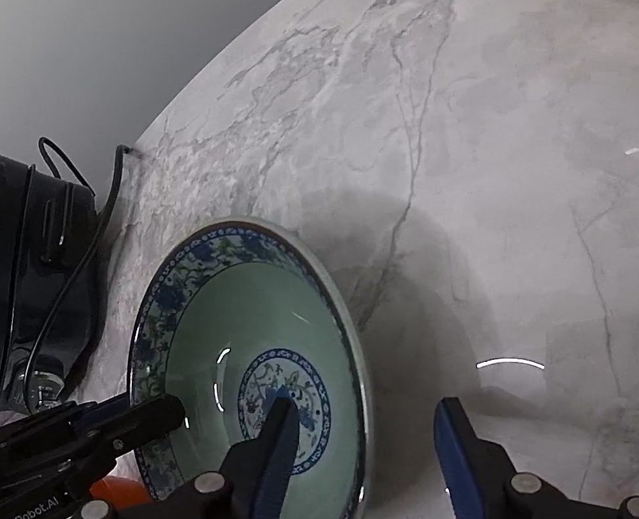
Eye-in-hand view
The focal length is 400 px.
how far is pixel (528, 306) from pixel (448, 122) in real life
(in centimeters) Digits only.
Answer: 8.6
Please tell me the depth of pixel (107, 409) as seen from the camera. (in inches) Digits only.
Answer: 6.9
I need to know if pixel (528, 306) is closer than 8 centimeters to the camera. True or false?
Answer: false
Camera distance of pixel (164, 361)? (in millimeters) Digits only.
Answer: 194
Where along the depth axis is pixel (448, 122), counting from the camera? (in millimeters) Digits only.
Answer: 161
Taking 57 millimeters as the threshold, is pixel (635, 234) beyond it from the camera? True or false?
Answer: true
